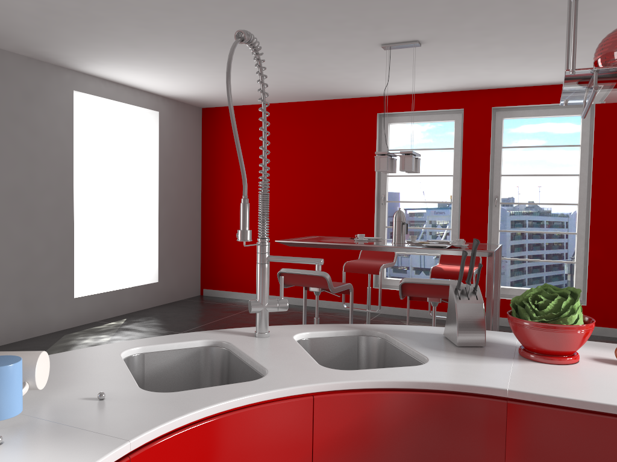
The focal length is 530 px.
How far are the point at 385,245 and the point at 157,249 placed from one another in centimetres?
359

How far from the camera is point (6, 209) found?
473 centimetres

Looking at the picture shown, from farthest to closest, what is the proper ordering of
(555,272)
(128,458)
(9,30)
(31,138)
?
(555,272)
(31,138)
(9,30)
(128,458)

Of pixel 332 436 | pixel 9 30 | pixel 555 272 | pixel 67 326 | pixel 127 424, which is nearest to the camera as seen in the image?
pixel 127 424

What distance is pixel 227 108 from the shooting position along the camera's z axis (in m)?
7.19

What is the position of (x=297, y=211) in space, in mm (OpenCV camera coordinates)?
(-135, -250, 6834)

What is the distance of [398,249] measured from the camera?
4.00 meters

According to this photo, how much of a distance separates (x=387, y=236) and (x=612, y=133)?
2.60 metres

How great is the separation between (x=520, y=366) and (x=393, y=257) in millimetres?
3937

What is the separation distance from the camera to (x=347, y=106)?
6510 mm

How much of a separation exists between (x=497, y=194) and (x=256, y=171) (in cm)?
303

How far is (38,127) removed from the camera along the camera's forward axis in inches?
197

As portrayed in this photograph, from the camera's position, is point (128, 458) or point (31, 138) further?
point (31, 138)

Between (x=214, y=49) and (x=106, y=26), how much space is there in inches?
34.8

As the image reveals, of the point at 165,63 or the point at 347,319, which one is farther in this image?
the point at 347,319

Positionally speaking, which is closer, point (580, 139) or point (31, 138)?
point (31, 138)

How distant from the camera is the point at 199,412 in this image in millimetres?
1086

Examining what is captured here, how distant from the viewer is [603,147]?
17.8 feet

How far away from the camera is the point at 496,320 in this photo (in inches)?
172

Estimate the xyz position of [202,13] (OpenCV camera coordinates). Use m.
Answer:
(-0.73, -1.50, 3.67)

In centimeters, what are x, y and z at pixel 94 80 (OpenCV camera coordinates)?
(-224, -157, 559)

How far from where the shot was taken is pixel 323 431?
4.16 feet

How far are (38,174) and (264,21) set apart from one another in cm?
270
